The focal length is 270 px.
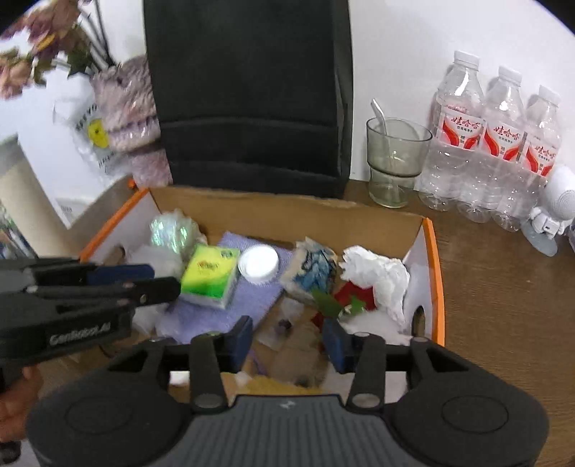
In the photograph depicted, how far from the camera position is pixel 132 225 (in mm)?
286

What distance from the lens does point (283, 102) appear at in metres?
0.246

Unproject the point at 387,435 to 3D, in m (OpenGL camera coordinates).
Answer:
(0.020, -0.036, -0.043)

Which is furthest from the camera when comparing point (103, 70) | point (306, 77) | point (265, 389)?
point (103, 70)

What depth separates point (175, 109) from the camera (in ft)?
0.956

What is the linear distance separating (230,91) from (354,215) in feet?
0.650

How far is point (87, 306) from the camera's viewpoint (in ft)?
0.324

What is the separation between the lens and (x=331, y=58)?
191 mm

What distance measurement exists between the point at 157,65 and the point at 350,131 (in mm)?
271

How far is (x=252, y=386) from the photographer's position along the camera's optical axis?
0.533 feet

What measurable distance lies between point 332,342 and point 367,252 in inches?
6.93

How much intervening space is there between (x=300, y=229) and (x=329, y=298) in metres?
0.097

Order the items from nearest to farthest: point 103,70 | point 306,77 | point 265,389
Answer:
point 265,389, point 306,77, point 103,70

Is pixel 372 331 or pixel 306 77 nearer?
pixel 372 331

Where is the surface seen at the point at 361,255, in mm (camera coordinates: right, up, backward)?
(72, 3, -260)

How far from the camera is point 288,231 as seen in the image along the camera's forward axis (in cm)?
28.8

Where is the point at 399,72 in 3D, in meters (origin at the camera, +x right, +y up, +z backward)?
(0.143, 0.243, -0.263)

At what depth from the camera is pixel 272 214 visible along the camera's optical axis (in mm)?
277

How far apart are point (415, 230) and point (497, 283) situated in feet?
0.465

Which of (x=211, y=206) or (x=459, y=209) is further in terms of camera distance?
(x=459, y=209)

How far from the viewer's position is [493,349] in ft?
0.656

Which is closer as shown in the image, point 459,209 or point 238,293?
point 238,293

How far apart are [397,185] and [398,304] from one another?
0.578 ft
